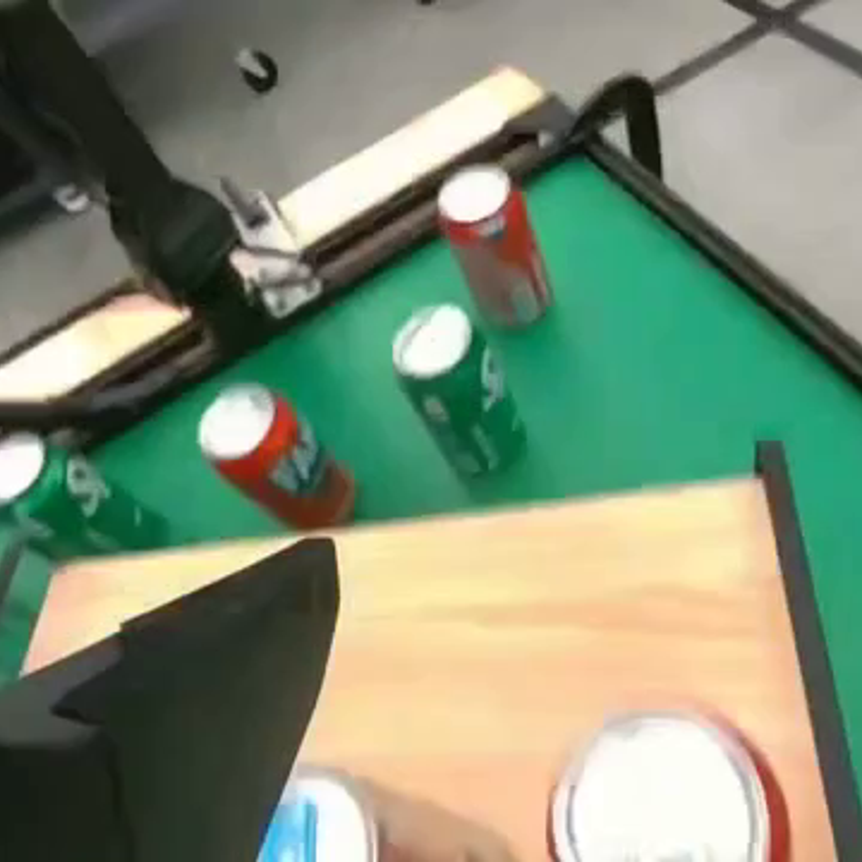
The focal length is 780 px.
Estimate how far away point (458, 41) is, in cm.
249.0
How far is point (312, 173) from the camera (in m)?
2.29
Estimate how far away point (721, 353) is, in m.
0.59
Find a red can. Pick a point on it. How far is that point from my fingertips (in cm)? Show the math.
Where the fingertips would meet: pixel (604, 566), depth ≈ 10.9 cm
Red can: pixel (659, 791), depth ≈ 20.0 cm
Forward = object depth − fingertip depth = 20.0 − 10.9 = 9.1 cm
Right of the fingertips ≈ 2.3 cm
Down from the fingertips ≈ 7.4 cm
Straight-line distance = √(forward² + right² + down²) = √(9.1² + 2.3² + 7.4²) = 12.0 cm
